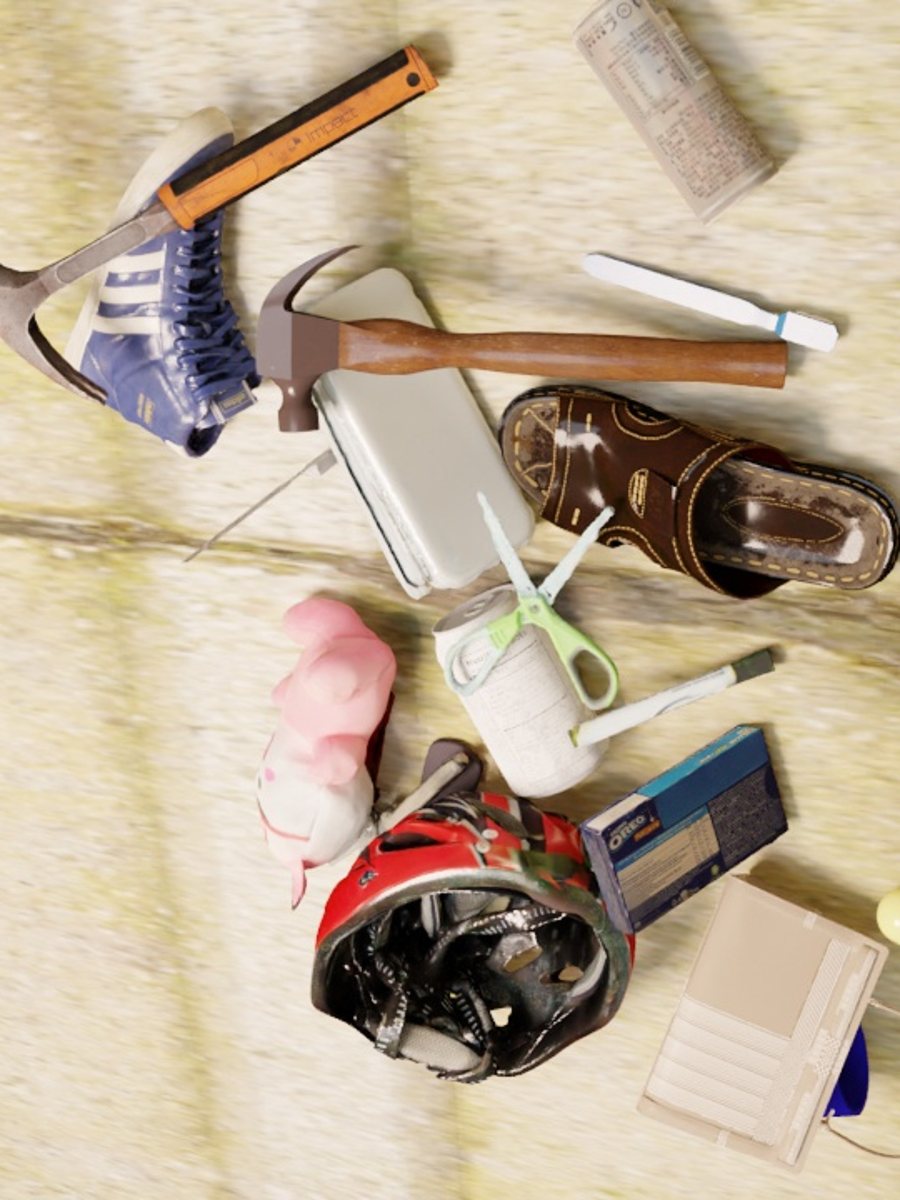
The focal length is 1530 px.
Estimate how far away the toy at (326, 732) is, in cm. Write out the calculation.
Edge pixels: (343, 604), (294, 907)
Real size across the line of sight ≈ 22.8 cm
Size in the image = √((343 − 294)² + (907 − 604)²) = 307 px
Depth = focal length × real size / size in the image = 1530 × 22.8 / 307 = 113.6 cm
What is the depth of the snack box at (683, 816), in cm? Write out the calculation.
Edge pixels: (597, 884), (774, 772)
Real size across the line of sight ≈ 14.0 cm
Size in the image = √((774 − 597)² + (884 − 772)²) = 209 px
Depth = focal length × real size / size in the image = 1530 × 14.0 / 209 = 102.5 cm
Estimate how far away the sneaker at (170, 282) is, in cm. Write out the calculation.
Edge pixels: (163, 139), (197, 457)
Real size across the line of sight ≈ 21.3 cm
Size in the image = √((197 − 163)² + (457 − 139)²) = 320 px
Depth = focal length × real size / size in the image = 1530 × 21.3 / 320 = 101.8 cm
